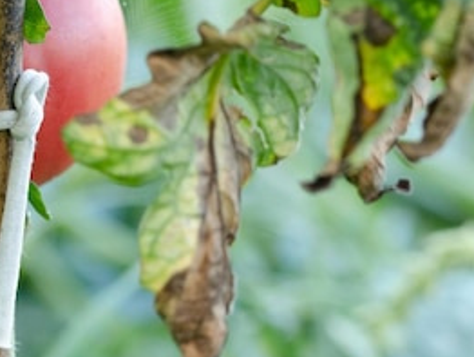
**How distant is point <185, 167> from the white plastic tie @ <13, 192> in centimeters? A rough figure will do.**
6 centimetres

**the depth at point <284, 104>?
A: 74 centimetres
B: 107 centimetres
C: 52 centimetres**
C: 52 centimetres

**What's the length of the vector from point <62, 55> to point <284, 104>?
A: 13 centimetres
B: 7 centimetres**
A: 13 centimetres

